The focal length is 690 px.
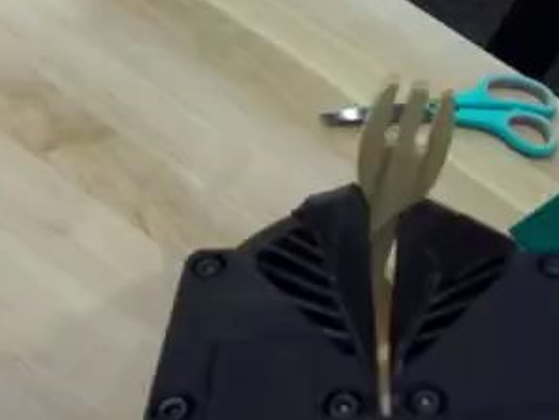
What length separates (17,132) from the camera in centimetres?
44.8

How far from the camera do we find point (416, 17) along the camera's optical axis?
576mm

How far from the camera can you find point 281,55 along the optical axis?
52.3 centimetres

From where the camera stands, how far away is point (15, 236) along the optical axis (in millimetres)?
414

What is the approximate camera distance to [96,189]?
0.438m

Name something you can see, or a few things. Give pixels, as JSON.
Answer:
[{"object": "wooden fork", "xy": [398, 191]}]

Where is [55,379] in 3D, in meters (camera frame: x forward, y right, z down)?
(0.379, -0.112, 0.086)

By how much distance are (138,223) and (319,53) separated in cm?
20.0

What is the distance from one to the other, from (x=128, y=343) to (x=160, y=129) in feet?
0.480

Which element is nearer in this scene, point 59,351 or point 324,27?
point 59,351

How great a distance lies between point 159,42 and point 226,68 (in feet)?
0.168

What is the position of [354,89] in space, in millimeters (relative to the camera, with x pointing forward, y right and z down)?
(521, 58, -92)

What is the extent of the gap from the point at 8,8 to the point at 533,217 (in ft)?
1.307

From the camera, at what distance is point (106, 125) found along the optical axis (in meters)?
0.462

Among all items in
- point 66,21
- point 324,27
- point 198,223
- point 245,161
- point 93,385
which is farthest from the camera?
point 324,27

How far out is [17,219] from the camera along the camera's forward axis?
41.9 cm

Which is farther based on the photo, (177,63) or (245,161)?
(177,63)

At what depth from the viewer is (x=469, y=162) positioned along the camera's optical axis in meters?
0.506
